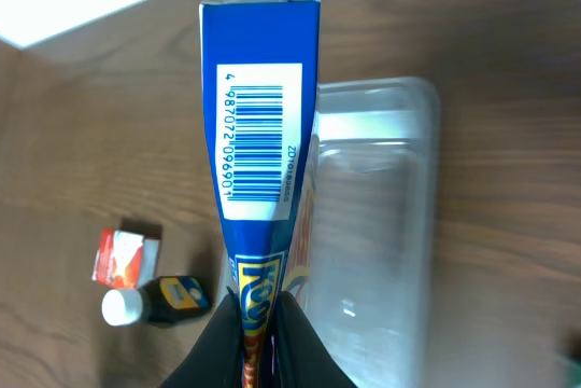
Before I do anything, I need to know how wide the white cap @ (122, 305) is. Measure in millimeters. Digits only. -> 34
The white cap @ (122, 305) — depth in millimeters? Digits only. -> 292
